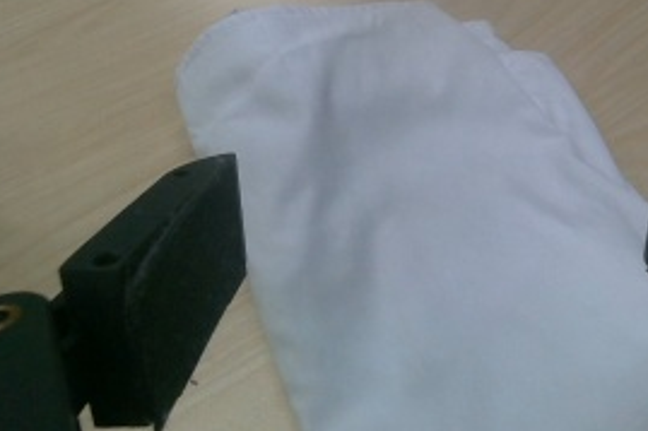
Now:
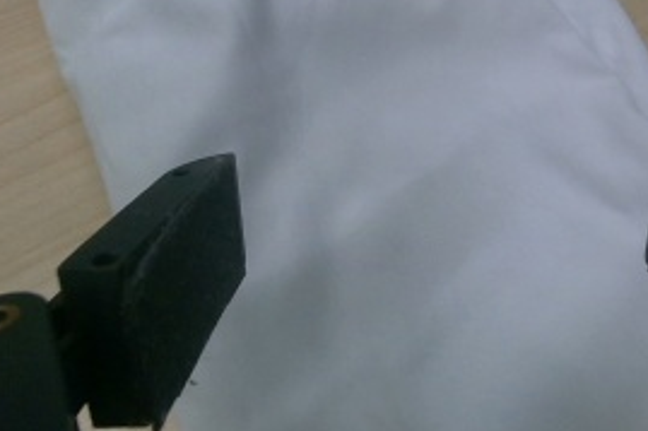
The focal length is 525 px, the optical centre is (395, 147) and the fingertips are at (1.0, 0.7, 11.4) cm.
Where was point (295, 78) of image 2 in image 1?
[347, 143]
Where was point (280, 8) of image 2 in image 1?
[338, 98]
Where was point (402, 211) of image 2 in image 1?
[419, 233]
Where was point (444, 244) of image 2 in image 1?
[449, 254]
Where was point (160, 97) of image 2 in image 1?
[262, 158]
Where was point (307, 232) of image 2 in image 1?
[356, 250]
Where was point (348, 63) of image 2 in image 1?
[381, 133]
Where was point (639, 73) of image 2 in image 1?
[583, 133]
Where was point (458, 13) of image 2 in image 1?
[455, 96]
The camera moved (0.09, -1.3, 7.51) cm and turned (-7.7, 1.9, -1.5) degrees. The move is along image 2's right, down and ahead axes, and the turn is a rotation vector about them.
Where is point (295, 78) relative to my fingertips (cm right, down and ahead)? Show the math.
In image 1: (347, 143)
Lens distortion: small
Without the rotation = (347, 143) rotated by (7.7, -1.9, 1.5) degrees = (330, 70)
Shift in x = 330 - 295 = 35 px
Pixels from centre = 330 - 395 = -65 px
Depth = (focal length × move right - pixels from centre × move ahead) / shift = (525 × 0.09 - (-65) × 7.51) / 35 = (47.25 - (-488.15)) / 35 = 535.4 / 35 = 15.3 cm
Right of the camera = (x - centre x) × depth / focal length = (295 - 395) × 15.3 / 525 = -2.9 cm
Down from the camera = (y - centre y) × depth / focal length = (78 - 147) × 15.3 / 525 = -2.0 cm
Offset = (right, down, depth) - fingertips = (-2.9, -2.0, 15.3) - (1.0, 0.7, 11.4) = (-3.9, -2.7, 3.9) cm
Is that point where the fingertips would close? no
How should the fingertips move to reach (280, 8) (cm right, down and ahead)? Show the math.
In image 1: (338, 98)
Lens distortion: small
Without the rotation = (338, 98) rotated by (7.7, -1.9, 1.5) degrees = (321, 23)
Shift in x = 321 - 280 = 41 px
Pixels from centre = 321 - 395 = -74 px
Depth = (focal length × move right - pixels from centre × move ahead) / shift = (525 × 0.09 - (-74) × 7.51) / 41 = (47.25 - (-555.74)) / 41 = 602.99 / 41 = 14.7 cm
Right of the camera = (x - centre x) × depth / focal length = (280 - 395) × 14.7 / 525 = -3.2 cm
Down from the camera = (y - centre y) × depth / focal length = (8 - 147) × 14.7 / 525 = -3.9 cm
Offset = (right, down, depth) - fingertips = (-3.2, -3.9, 14.7) - (1.0, 0.7, 11.4) = (-4.2, -4.6, 3.3) cm
Is that point where the fingertips would close? no
